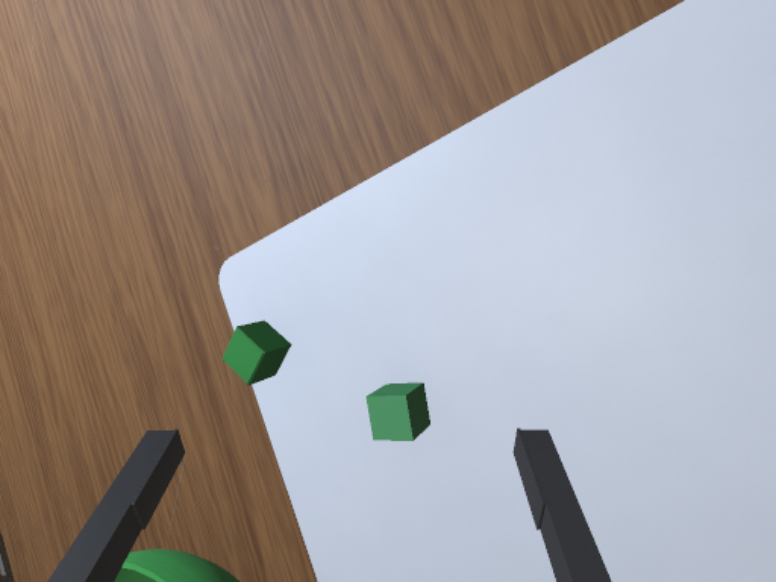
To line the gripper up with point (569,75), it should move 2.7 inches right and 3.7 inches up.
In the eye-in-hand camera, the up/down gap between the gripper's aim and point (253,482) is 3.8 inches down.
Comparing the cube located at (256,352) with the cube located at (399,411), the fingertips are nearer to the cube located at (399,411).
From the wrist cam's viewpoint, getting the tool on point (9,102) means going up.
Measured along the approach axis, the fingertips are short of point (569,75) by 2.6 inches.
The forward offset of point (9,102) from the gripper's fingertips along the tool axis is 9.1 inches.
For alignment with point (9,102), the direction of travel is left.
